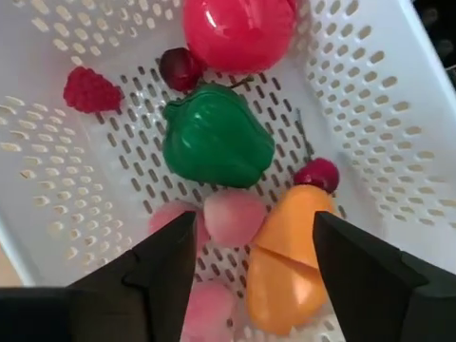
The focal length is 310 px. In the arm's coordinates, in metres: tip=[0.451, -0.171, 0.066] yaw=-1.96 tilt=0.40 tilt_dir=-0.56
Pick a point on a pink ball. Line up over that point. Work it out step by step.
Pink ball: pixel (235, 218)
Going straight down, the gripper lands at: (247, 215)
Error right in the image ≈ -0.006 m
Error up in the image ≈ -0.001 m
Image right, in the arm's axes = (cos(yaw), sin(yaw)) = (cos(-1.96), sin(-1.96)) = (-0.379, -0.925)
Image up, in the arm's axes = (-sin(yaw), cos(yaw)) = (0.925, -0.379)
Move = error right * image right + error up * image up = -0.006 * (-0.379, -0.925) + (-0.001) * (0.925, -0.379) = (0.001, 0.006) m
New position = tip + move = (0.451, -0.171) + (0.001, 0.006) = (0.452, -0.165) m
Length of the move = sqrt(0.001^2 + 0.006^2) = 0.006 m
Lined up to begin with (within 0.02 m)? 0.006 < 0.02, so yes
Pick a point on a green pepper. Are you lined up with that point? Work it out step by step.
Green pepper: pixel (217, 138)
Going straight down, the gripper lands at: (247, 215)
Error right in the image ≈ -0.015 m
Error up in the image ≈ 0.036 m
Image right, in the arm's axes = (cos(yaw), sin(yaw)) = (cos(-1.96), sin(-1.96)) = (-0.379, -0.925)
Image up, in the arm's axes = (-sin(yaw), cos(yaw)) = (0.925, -0.379)
Move = error right * image right + error up * image up = -0.015 * (-0.379, -0.925) + 0.036 * (0.925, -0.379) = (0.039, 0.000) m
New position = tip + move = (0.451, -0.171) + (0.039, 0.000) = (0.490, -0.171) m
Length of the move = sqrt(0.039^2 + 0.000^2) = 0.039 m
Lined up (within 0.02 m)? 0.039 >= 0.02, so no
